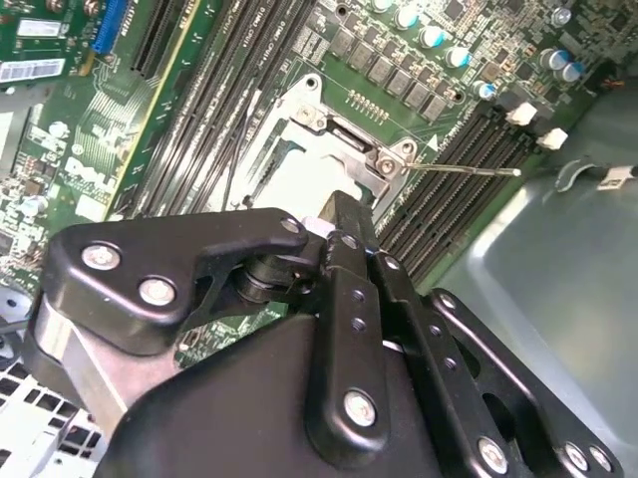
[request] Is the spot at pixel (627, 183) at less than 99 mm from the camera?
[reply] No
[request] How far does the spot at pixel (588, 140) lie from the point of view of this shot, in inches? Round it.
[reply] 7 in
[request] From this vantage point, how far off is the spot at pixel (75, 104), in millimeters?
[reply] 187 mm
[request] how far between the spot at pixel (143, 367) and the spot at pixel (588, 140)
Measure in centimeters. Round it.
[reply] 21 cm
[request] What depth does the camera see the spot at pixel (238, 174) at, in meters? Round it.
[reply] 0.20 m
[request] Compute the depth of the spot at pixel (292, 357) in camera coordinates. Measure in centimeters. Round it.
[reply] 8 cm
